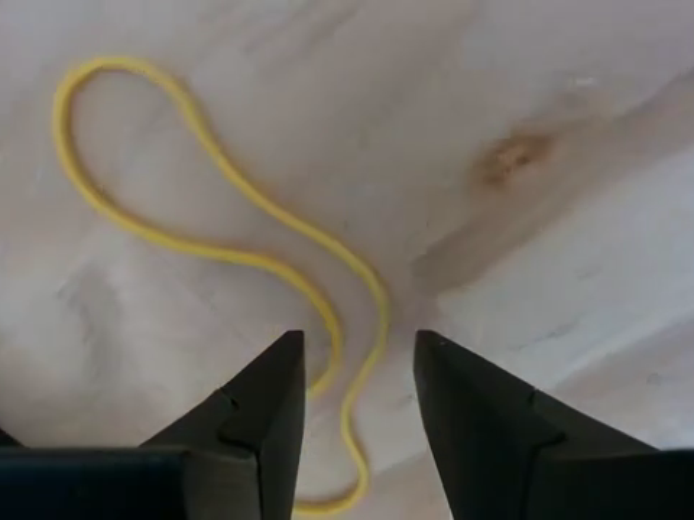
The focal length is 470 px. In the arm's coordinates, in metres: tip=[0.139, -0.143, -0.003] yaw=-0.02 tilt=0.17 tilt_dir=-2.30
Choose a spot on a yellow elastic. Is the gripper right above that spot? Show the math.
Yellow elastic: pixel (126, 64)
Spot straight below the gripper: (359, 325)
Gap right in the image ≈ -0.050 m
Gap up in the image ≈ 0.061 m
Image right, in the arm's axes = (cos(yaw), sin(yaw)) = (cos(-0.02), sin(-0.02)) = (1.000, -0.020)
Image up, in the arm's axes = (-sin(yaw), cos(yaw)) = (0.020, 1.000)
Move = gap right × image right + gap up × image up = -0.050 × (1.000, -0.020) + 0.061 × (0.020, 1.000) = (-0.049, 0.062) m
Goal = tip + move = (0.139, -0.143) + (-0.049, 0.062) = (0.090, -0.081) m
Distance to move = √((-0.049)² + 0.062²) = 0.079 m
Lined up (within 0.02 m)? 0.079 ≥ 0.02, so no
